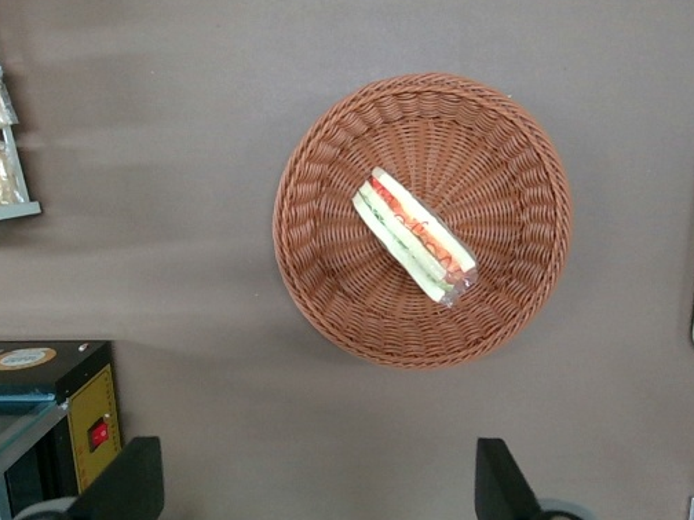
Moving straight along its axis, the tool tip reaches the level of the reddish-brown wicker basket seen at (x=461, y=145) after 409 millimetres.
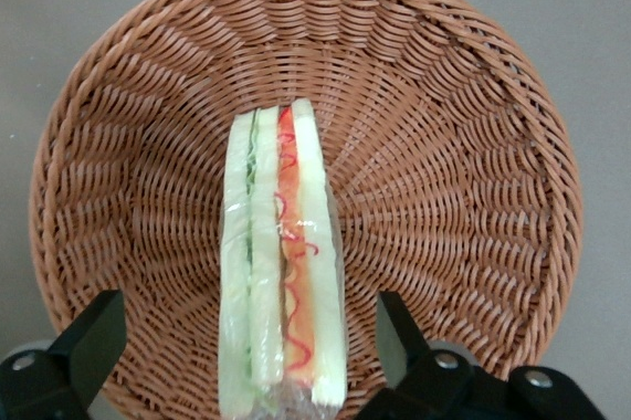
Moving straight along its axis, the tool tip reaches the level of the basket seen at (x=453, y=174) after 102 millimetres.
